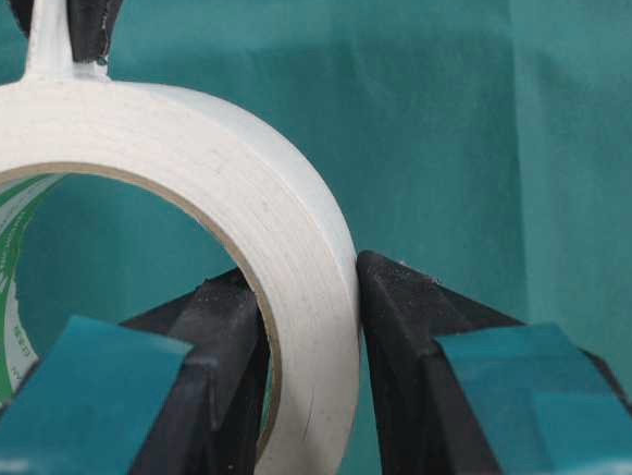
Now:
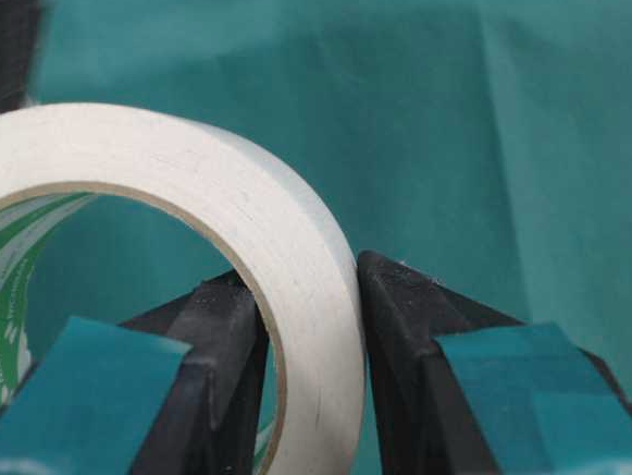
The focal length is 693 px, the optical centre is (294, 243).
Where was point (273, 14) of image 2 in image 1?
[311, 17]
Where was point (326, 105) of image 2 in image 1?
[354, 114]
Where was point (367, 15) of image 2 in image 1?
[404, 31]
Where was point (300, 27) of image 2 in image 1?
[337, 34]
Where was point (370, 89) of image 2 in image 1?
[398, 105]
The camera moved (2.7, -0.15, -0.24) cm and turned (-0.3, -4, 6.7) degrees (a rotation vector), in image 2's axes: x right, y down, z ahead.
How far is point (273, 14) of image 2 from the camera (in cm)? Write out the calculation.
In image 1: (311, 17)
Lens distortion: small
With the camera's turn undone = (311, 17) rotated by (0.3, 4, -6.7) degrees = (333, 9)
Shift in x = 333 − 273 = 60 px
Pixels from centre = 333 − 294 = 39 px
Depth = (focal length × move right − pixels from centre × move ahead) / shift = (693 × 2.7 − 39 × (-0.24)) / 60 = (1871.1 − (-9.36)) / 60 = 1880.46 / 60 = 31.3 cm
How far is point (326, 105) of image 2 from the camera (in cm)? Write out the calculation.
In image 1: (354, 114)
Lens distortion: small
With the camera's turn undone = (354, 114) rotated by (0.3, 4, -6.7) degrees = (387, 100)
Shift in x = 387 − 326 = 61 px
Pixels from centre = 387 − 294 = 93 px
Depth = (focal length × move right − pixels from centre × move ahead) / shift = (693 × 2.7 − 93 × (-0.24)) / 61 = (1871.1 − (-22.32)) / 61 = 1893.42 / 61 = 31.0 cm
